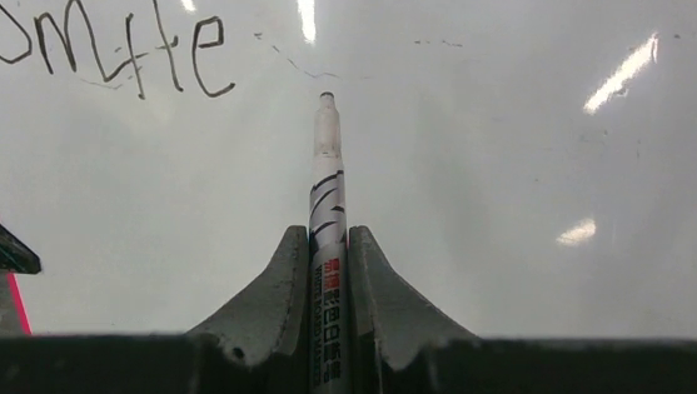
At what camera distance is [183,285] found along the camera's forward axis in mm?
324

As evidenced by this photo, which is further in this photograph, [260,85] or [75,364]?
[260,85]

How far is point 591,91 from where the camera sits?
0.719 feet

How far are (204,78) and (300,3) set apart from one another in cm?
6.0

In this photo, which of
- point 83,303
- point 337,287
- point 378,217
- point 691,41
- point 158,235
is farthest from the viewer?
point 83,303

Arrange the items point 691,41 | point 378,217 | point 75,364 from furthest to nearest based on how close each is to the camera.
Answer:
point 378,217, point 691,41, point 75,364

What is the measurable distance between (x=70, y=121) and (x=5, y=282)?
8.95 inches

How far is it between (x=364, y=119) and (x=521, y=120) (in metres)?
0.067

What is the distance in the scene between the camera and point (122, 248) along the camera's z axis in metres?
0.319

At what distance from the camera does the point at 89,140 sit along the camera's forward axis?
0.285 m

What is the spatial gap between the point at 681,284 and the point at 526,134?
0.105 meters

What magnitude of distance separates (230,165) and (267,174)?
0.064 ft

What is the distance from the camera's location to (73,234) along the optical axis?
1.059ft

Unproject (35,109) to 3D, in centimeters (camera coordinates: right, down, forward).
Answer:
(-16.9, -4.7, 28.5)

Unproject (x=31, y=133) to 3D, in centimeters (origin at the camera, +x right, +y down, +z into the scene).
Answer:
(-17.5, -3.5, 29.3)

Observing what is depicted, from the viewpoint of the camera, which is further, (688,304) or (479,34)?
(688,304)

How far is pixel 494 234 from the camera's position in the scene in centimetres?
25.9

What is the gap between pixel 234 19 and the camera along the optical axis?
9.29 inches

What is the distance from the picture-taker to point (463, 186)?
25.0 centimetres

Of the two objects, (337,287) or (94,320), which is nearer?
(337,287)

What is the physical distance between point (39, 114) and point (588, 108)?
0.274 meters

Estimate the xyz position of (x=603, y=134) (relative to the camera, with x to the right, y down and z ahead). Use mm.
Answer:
(106, -26, 226)

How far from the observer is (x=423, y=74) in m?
0.229
